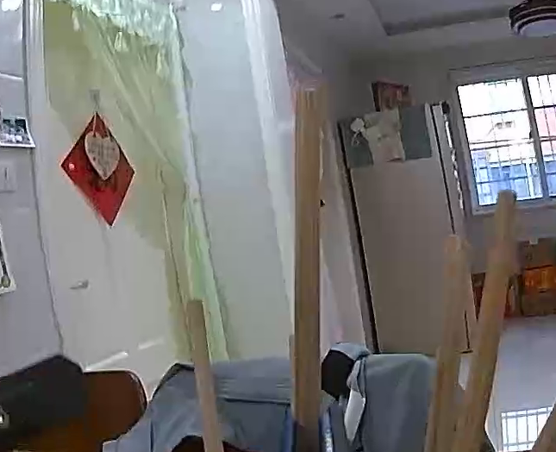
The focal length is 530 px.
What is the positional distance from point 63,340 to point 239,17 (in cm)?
158.8

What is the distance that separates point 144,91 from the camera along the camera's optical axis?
204.1 centimetres

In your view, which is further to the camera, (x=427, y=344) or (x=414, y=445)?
(x=427, y=344)

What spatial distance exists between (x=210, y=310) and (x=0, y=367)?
1.163m

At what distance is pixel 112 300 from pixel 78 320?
21.7cm

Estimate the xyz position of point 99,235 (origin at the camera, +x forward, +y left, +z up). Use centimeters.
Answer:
(184.3, 63.6, -2.5)

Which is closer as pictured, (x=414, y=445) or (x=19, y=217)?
(x=414, y=445)

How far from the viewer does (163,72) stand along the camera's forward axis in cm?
219.7

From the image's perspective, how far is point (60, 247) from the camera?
1.504 m

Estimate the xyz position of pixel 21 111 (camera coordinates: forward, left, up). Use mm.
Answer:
(1398, 736, 345)

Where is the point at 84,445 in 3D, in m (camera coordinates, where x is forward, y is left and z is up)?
(0.836, 0.343, -0.373)

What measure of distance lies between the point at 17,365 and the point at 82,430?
0.508 metres

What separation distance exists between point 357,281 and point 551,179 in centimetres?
206.1

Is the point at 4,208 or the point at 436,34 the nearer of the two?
the point at 4,208

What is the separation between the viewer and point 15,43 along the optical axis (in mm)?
1397

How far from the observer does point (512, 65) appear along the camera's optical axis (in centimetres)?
425.3

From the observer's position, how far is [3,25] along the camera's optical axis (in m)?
1.345

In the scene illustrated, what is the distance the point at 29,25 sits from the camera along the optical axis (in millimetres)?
1448

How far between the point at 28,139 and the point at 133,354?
0.898m

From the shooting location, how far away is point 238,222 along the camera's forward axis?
7.622 feet

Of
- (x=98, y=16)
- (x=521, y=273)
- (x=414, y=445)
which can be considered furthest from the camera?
(x=521, y=273)

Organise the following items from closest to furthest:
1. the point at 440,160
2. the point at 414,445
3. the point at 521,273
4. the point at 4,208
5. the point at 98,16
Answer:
the point at 414,445 < the point at 4,208 < the point at 98,16 < the point at 440,160 < the point at 521,273

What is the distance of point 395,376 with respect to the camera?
643mm
